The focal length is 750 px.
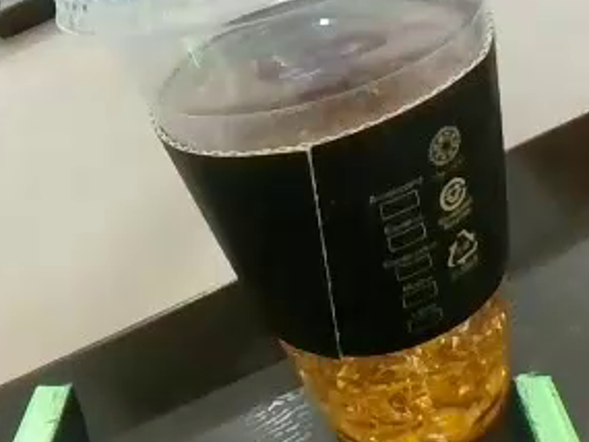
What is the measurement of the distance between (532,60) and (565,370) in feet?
0.637

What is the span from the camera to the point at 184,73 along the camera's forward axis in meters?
0.128

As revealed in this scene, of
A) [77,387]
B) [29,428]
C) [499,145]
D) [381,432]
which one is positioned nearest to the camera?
[29,428]

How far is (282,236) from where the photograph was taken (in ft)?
0.486

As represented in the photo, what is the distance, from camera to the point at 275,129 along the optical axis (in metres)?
0.131

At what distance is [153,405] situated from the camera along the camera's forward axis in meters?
0.243

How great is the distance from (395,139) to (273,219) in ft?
0.097

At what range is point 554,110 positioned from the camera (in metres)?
0.318

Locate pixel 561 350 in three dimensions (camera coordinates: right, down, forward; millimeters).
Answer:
(82, 40, 219)

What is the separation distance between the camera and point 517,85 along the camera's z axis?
34.3 cm

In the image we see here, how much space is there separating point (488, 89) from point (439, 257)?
0.118 feet

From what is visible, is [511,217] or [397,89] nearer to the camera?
[397,89]

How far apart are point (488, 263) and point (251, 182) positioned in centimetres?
6.0

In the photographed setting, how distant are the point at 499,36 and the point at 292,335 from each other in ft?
0.883

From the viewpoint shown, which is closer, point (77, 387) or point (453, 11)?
point (453, 11)

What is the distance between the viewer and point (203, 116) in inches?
5.27

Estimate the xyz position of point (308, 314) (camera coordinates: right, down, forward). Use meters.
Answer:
(0.003, 0.021, 0.164)

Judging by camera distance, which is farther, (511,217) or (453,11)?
(511,217)

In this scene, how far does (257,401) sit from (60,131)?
27.1 centimetres

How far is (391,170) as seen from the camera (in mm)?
136

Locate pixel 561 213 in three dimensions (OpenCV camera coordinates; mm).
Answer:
(97, -2, 260)

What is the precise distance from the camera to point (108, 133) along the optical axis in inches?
16.67

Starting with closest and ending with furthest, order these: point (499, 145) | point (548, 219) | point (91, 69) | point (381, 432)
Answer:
point (499, 145) < point (381, 432) < point (548, 219) < point (91, 69)
